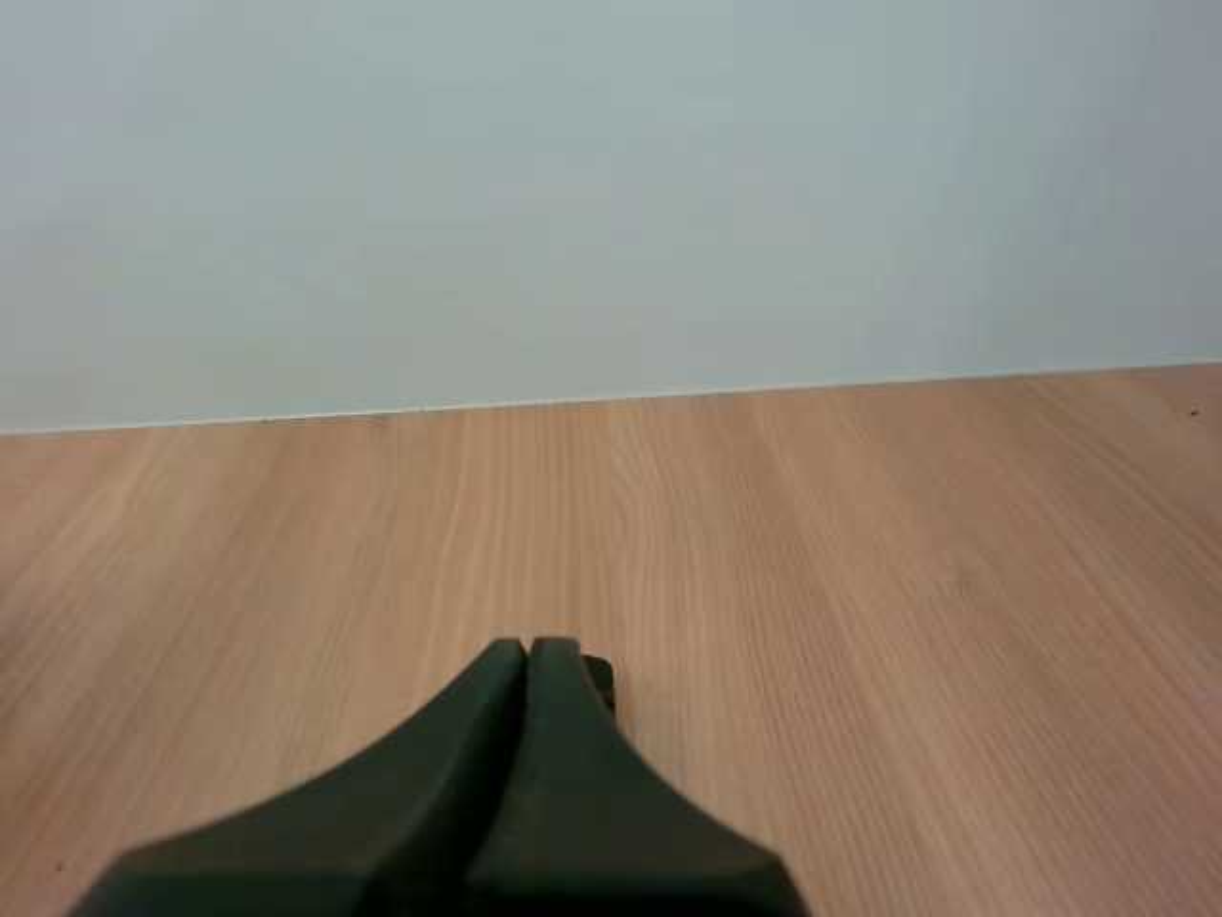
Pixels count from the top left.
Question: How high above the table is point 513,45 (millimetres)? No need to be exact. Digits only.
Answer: 187

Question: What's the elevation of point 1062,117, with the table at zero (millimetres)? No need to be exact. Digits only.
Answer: 146

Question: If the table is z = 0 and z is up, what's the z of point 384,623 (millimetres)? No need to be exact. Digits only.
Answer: 0

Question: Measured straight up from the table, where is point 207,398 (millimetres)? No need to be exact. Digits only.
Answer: 17

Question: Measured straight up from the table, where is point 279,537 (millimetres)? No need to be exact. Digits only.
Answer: 0

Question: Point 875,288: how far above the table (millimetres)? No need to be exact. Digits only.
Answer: 60

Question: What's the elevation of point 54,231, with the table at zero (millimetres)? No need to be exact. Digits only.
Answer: 116

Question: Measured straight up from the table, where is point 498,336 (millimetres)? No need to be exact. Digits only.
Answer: 45

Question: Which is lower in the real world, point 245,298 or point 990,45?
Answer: point 245,298

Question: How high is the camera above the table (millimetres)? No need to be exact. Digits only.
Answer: 220

